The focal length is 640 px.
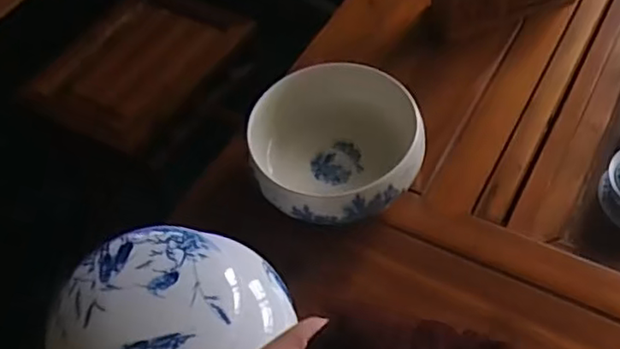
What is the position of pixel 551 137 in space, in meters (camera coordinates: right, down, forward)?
(0.292, -0.045, 0.752)

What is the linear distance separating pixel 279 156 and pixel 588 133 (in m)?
0.383

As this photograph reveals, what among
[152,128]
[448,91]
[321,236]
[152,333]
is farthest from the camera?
[152,128]

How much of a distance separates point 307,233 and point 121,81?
2.759ft

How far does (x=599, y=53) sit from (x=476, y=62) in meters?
0.176

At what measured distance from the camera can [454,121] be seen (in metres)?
0.757

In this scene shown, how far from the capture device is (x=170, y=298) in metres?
0.459

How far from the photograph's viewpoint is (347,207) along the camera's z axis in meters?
0.633

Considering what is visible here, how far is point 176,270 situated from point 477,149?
402mm

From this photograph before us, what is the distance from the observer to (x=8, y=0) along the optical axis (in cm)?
142.7

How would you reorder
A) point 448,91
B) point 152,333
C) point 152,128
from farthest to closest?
point 152,128 → point 448,91 → point 152,333

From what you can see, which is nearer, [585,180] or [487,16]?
[585,180]

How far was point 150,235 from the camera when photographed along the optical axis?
0.502m

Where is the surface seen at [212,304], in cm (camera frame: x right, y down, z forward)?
(-6.9, 9.3, 45.9)

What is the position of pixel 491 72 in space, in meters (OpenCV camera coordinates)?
(0.229, -0.129, 0.793)

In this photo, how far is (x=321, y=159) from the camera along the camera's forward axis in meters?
0.731

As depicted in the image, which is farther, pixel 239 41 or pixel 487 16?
pixel 239 41

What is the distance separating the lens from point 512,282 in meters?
0.626

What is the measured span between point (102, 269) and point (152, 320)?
6.5 cm

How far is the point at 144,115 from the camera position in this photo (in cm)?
135.4

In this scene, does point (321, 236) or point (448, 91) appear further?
point (448, 91)

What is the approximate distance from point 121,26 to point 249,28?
0.294 m

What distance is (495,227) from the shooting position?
67.0 cm
